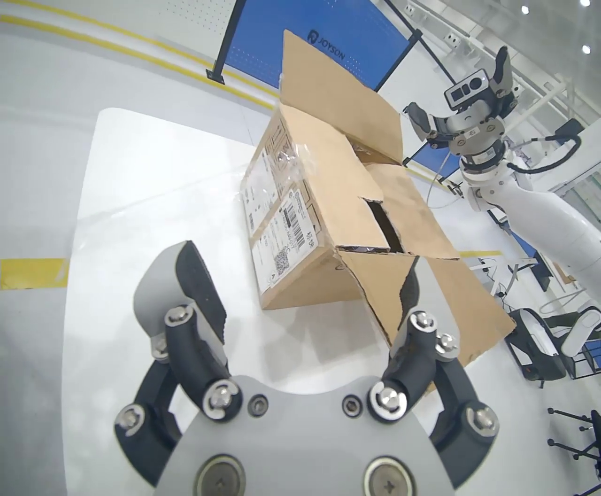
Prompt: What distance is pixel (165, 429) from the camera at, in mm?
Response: about 63 mm

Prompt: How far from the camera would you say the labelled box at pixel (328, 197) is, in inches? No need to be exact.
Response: about 9 in

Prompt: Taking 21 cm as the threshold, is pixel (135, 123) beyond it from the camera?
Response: yes

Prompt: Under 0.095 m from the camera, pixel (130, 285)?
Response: no

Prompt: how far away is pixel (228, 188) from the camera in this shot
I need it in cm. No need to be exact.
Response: about 39 cm

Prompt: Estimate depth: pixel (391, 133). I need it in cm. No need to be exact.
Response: about 46 cm

